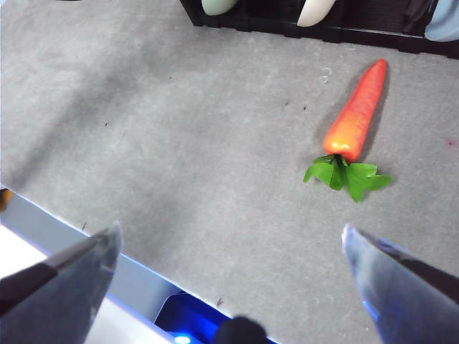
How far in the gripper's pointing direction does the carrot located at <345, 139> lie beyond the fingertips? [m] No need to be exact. 0.21 m forward.
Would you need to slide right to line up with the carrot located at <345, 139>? yes
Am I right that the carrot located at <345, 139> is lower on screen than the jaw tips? No.
